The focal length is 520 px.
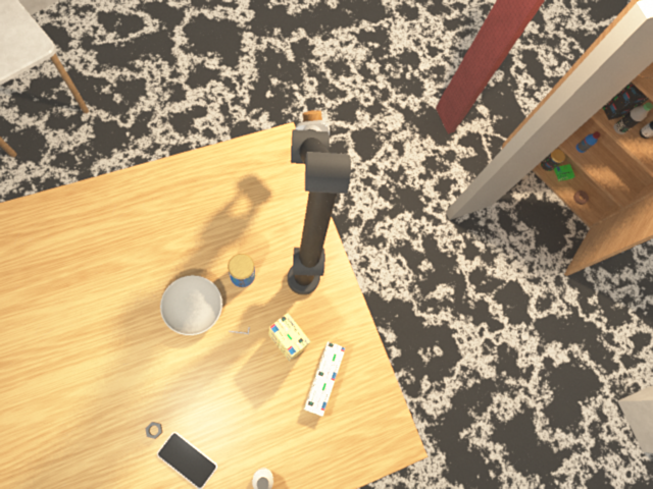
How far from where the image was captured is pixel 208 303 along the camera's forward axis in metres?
1.49

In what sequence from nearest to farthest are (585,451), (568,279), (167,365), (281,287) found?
(167,365), (281,287), (585,451), (568,279)

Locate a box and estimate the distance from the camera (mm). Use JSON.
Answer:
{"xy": [324, 379], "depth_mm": 1426}

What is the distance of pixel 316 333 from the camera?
1.50 metres

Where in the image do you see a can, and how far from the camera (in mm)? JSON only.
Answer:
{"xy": [241, 270], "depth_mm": 1421}

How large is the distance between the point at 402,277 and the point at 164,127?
1.35 metres

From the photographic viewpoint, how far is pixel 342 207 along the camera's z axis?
2491 millimetres

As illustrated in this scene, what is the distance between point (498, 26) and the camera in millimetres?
2040

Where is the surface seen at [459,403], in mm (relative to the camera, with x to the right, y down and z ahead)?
(584, 700, 2273)

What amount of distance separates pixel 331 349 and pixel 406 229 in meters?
1.17

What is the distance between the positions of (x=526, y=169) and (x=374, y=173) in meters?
0.72

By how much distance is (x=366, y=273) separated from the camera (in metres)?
2.40

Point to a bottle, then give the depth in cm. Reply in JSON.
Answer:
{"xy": [262, 479], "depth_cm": 127.2}

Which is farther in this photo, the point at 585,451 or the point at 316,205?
the point at 585,451

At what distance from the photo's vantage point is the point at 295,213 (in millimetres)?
1607

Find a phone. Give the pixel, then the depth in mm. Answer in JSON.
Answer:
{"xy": [187, 459], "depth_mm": 1357}

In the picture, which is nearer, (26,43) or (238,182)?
(238,182)

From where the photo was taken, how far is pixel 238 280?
143.5 cm

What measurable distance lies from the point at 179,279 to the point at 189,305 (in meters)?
0.08

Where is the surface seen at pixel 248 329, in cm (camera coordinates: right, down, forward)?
(-22.3, 24.3, 148.0)

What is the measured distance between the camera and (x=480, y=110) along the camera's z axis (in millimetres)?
2748
